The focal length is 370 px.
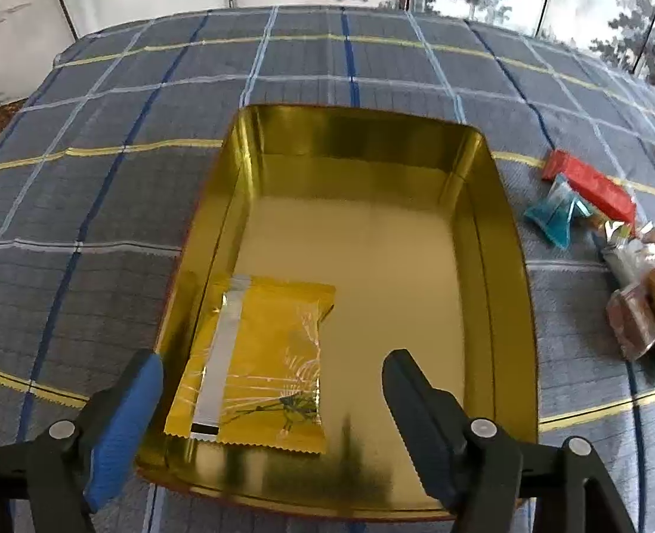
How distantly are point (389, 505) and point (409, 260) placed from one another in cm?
14.7

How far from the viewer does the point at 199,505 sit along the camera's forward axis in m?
0.150

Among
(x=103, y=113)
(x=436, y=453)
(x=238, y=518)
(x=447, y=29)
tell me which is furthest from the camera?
(x=447, y=29)

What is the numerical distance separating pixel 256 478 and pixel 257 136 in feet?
0.735

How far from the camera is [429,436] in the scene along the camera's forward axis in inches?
3.17

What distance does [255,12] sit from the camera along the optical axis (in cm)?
45.2

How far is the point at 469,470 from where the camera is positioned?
0.226 ft

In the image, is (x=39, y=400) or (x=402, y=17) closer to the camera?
(x=39, y=400)

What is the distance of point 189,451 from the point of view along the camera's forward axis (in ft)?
0.541

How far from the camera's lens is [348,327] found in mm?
210

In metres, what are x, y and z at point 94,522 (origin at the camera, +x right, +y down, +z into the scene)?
(-0.119, 0.142, 0.133)

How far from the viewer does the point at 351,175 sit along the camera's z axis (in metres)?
0.268

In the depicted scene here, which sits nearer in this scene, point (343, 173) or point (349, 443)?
point (349, 443)

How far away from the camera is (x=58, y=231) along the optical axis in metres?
0.232

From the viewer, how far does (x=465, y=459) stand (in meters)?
0.071

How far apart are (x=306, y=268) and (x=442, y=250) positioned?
0.093 metres

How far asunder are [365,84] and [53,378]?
0.369 metres

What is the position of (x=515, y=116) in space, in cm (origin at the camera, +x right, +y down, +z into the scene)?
(20.6, -15.4, 33.2)

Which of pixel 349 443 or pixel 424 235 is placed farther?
pixel 424 235

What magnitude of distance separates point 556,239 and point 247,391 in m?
0.244

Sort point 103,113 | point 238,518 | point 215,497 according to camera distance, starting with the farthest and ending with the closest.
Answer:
point 103,113 → point 238,518 → point 215,497

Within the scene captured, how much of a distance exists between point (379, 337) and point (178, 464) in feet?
0.430

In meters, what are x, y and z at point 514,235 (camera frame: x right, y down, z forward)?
(0.106, -0.016, 0.187)
